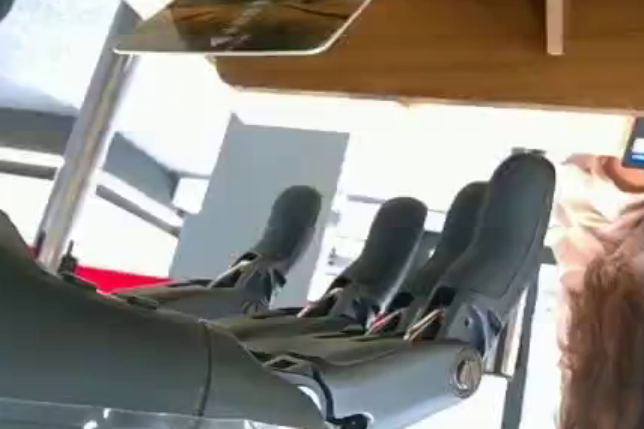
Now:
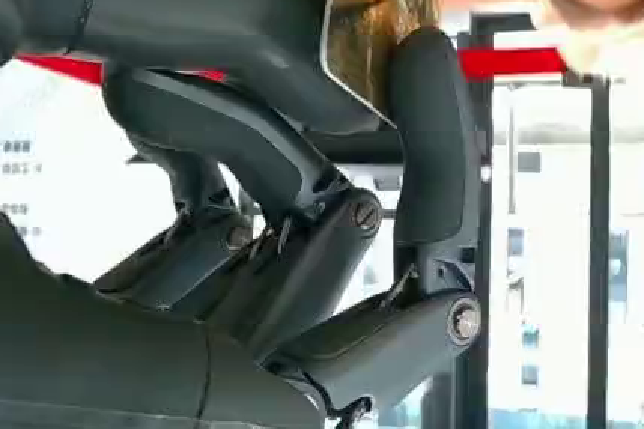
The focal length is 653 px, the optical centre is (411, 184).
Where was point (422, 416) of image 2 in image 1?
out of view
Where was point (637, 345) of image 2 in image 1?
out of view
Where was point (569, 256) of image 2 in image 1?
out of view
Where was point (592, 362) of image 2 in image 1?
out of view
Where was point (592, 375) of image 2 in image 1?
out of view
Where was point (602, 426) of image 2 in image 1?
out of view
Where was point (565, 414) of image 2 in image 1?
out of view
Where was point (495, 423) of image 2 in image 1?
out of view
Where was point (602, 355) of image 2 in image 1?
out of view
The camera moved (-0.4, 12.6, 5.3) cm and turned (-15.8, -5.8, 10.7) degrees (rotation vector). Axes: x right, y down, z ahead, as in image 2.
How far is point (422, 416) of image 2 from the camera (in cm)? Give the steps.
In image 1: out of view, so can't triangulate
Depth by eye ≈ 349.0 cm
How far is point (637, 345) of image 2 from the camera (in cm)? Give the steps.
In image 1: out of view, so can't triangulate
Depth by eye ≈ 323.6 cm
